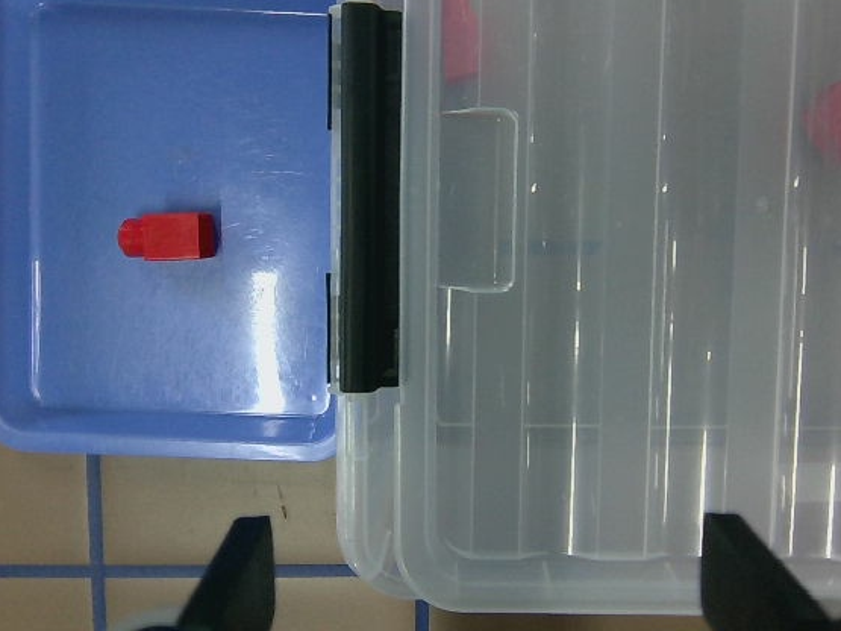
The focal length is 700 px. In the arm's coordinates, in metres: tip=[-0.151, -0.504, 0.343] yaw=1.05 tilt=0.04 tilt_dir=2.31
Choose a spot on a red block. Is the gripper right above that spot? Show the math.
Red block: at (158, 237)
Going straight down, the gripper lands at: (449, 315)
Gap right in the image ≈ -0.192 m
Gap up in the image ≈ 0.059 m
Image right, in the arm's axes = (cos(yaw), sin(yaw)) = (cos(1.05), sin(1.05)) = (0.498, 0.867)
Image up, in the arm's axes = (-sin(yaw), cos(yaw)) = (-0.867, 0.498)
Move = gap right × image right + gap up × image up = -0.192 × (0.498, 0.867) + 0.059 × (-0.867, 0.498) = (-0.147, -0.137) m
Target = tip + move = (-0.151, -0.504) + (-0.147, -0.137) = (-0.298, -0.641) m
Length of the move = √((-0.147)² + (-0.137)²) = 0.201 m
Lined up (within 0.02 m)? 0.201 ≥ 0.02, so no
